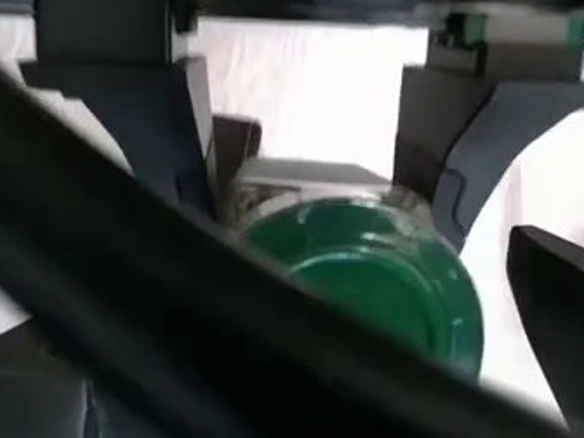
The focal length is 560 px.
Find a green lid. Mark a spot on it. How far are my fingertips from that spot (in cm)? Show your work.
Where the fingertips would meet: at (366, 247), depth ≈ 10.9 cm
Green lid: at (351, 245), depth ≈ 8.8 cm
Ahead = object depth - fingertip depth = 8.8 - 10.9 = -2.1 cm
Right of the fingertips ≈ -0.4 cm
Down from the fingertips ≈ -0.4 cm
Total distance = √(ahead² + right² + down²) = √((-2.1)² + (-0.4)² + (-0.4)²) = 2.2 cm
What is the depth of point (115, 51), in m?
0.10
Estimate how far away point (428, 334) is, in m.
0.09
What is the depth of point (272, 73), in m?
0.40
